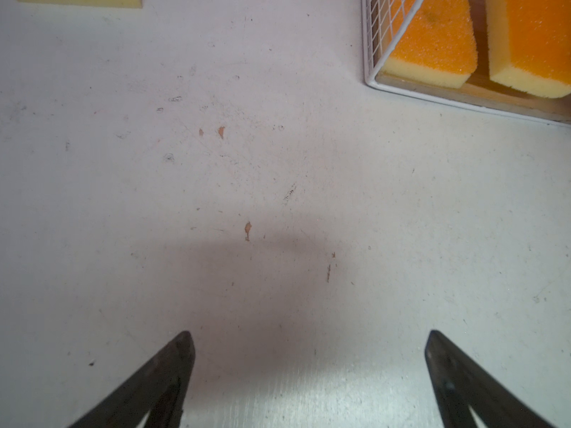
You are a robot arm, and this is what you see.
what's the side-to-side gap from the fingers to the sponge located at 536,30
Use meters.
right by 0.179 meters
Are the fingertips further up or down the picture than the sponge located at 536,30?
down
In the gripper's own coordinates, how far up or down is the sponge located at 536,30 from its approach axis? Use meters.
up by 0.121 meters
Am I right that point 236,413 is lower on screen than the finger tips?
yes
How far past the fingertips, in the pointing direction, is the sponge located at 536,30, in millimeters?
~160 millimeters
